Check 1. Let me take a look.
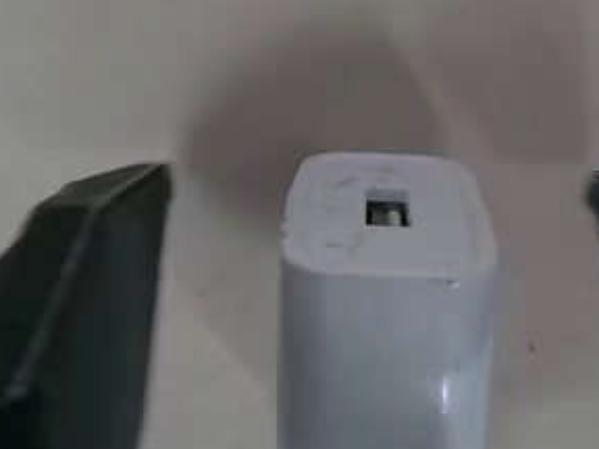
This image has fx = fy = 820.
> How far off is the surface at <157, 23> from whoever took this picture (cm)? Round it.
11 cm.
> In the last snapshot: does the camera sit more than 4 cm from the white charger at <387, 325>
Yes.
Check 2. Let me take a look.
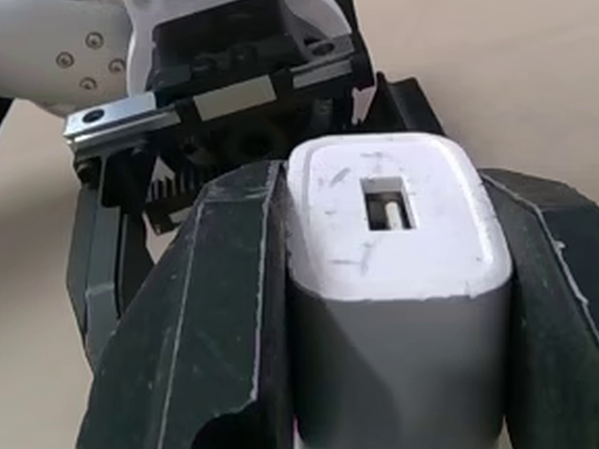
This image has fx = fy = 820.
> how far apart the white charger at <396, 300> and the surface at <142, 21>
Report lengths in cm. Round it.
15 cm.
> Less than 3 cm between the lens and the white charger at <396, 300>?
No.
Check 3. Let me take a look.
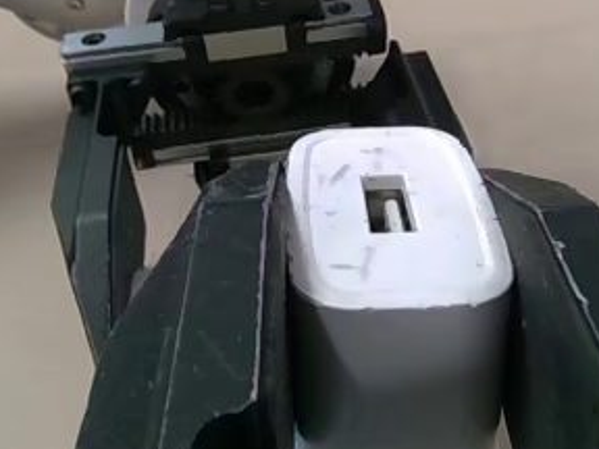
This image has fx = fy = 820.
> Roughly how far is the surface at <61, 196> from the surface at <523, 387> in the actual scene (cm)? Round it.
11 cm.
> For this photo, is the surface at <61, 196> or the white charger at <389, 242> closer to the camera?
The white charger at <389, 242>.
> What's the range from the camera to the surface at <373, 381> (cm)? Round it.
8 cm.
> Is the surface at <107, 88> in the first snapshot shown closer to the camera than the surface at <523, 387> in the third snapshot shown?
No.
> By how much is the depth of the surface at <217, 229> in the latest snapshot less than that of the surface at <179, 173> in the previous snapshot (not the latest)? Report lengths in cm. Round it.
13 cm.
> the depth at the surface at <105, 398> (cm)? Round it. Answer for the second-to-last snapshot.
6 cm.
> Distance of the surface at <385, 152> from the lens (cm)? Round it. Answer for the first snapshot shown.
11 cm.
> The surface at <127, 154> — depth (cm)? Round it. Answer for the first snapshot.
11 cm.
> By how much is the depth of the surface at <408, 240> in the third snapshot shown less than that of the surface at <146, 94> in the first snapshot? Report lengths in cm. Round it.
3 cm.
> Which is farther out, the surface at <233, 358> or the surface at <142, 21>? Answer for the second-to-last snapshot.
The surface at <142, 21>.
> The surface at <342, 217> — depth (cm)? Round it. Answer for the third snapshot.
9 cm.
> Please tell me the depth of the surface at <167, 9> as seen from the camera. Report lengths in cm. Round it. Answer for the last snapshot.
18 cm.
